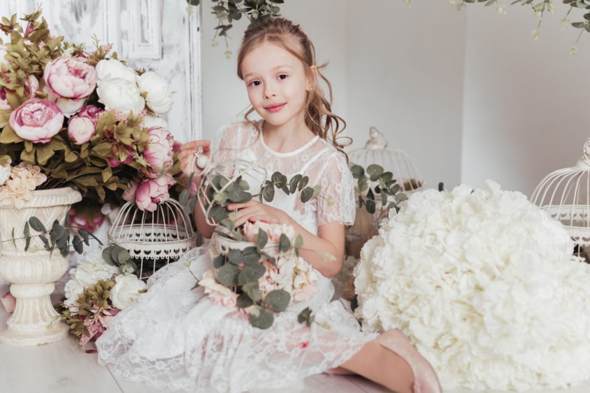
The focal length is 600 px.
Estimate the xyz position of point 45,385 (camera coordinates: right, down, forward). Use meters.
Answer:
(-0.75, 0.57, 1.81)

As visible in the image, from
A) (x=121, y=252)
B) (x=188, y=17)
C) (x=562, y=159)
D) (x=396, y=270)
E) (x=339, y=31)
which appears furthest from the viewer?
(x=339, y=31)

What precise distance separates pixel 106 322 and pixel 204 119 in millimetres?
3036

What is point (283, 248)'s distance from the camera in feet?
5.88

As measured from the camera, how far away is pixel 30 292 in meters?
2.10

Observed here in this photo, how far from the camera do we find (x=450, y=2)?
227 centimetres

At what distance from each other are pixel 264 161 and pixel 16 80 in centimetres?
91

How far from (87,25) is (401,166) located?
10.2 ft

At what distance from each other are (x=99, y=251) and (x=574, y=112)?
100.0 inches

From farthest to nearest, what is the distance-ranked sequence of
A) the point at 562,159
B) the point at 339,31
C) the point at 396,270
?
the point at 339,31 → the point at 562,159 → the point at 396,270

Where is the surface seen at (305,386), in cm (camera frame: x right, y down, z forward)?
(3, 57, 182)

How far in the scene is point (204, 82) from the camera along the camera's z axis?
487 cm

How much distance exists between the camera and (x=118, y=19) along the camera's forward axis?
2623mm

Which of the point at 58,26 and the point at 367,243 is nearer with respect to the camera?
the point at 367,243

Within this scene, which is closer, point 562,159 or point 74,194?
point 74,194

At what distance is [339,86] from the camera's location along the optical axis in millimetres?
5516

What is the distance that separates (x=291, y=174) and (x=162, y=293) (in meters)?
0.65

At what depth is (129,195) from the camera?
2428 mm

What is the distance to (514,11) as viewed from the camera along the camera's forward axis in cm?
360

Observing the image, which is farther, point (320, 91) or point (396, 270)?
point (320, 91)

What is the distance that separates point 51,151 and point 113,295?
0.53 meters

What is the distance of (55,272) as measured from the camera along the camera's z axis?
2.12 m

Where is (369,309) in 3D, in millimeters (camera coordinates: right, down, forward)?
(237, 362, 1930)
